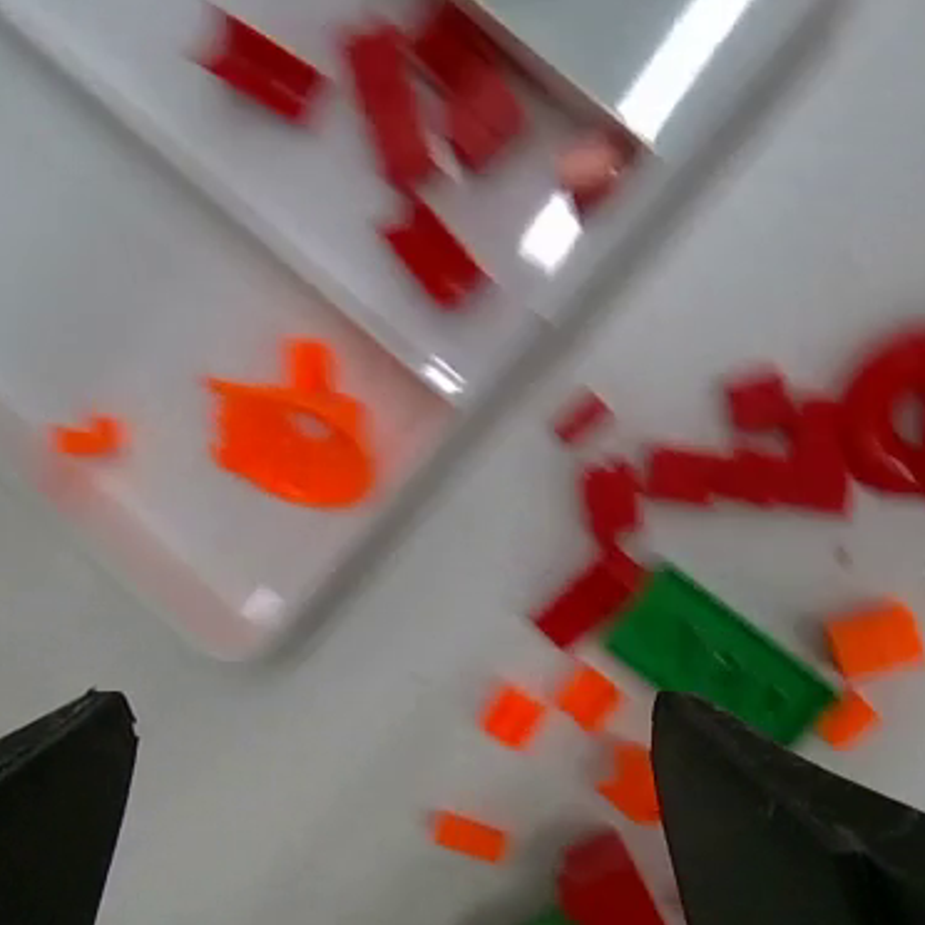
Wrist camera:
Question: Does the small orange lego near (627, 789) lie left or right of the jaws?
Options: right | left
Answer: right

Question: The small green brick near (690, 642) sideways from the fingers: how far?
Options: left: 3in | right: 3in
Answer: right: 3in

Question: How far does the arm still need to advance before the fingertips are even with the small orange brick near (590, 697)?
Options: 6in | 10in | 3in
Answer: 3in

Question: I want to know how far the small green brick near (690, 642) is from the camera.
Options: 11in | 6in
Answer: 11in

